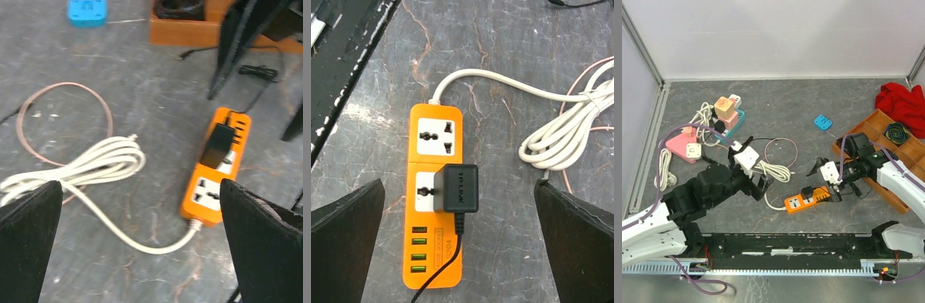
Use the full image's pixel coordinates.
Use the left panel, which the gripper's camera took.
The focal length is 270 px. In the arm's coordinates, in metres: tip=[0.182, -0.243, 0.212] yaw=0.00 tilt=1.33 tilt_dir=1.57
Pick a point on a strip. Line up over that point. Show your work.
Strip: at (205, 189)
Going straight down, the gripper lands at: (136, 239)
Error right in the image ≈ 0.084 m
Error up in the image ≈ 0.054 m
Image right, in the arm's axes = (cos(yaw), sin(yaw)) = (cos(0.00), sin(0.00)) = (1.000, 0.000)
Image up, in the arm's axes = (-sin(yaw), cos(yaw)) = (0.000, 1.000)
Move = error right × image right + error up × image up = 0.084 × (1.000, 0.000) + 0.054 × (0.000, 1.000) = (0.084, 0.054) m
New position = tip + move = (0.182, -0.243) + (0.084, 0.054) = (0.266, -0.189) m
Distance to move = √(0.084² + 0.054²) = 0.100 m
Already lined up (within 0.02 m)? 0.100 ≥ 0.02, so no
